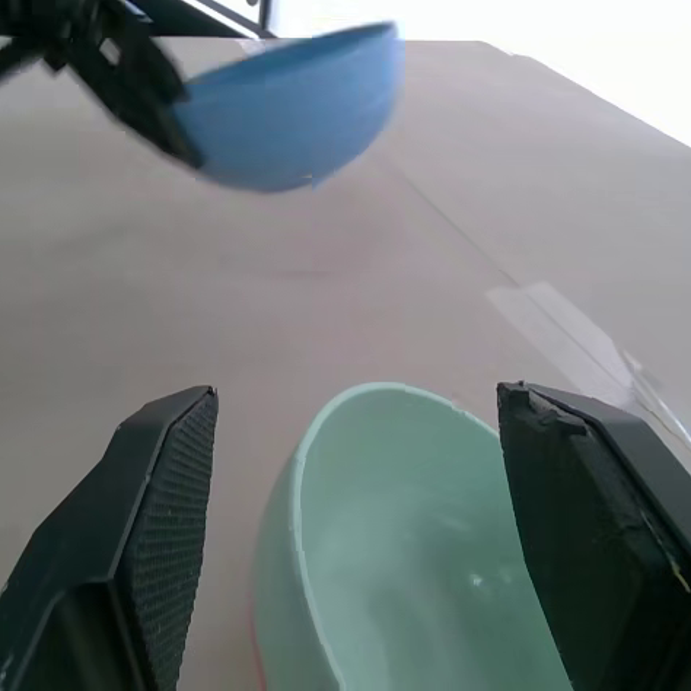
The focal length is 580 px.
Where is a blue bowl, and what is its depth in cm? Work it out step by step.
Location: (277, 118)
Endpoints: (199, 147), (398, 81)
Apparent span = √((398 - 199)² + (147 - 81)²) = 210 px
Real span ≈ 9.0 cm
Depth = focal length × real span / apparent span = 580 × 9.0 / 210 = 24.9 cm
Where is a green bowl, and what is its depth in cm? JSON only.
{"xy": [394, 585], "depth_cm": 20.0}
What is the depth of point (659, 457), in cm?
6.7
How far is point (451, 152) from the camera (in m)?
0.520
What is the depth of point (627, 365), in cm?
34.3
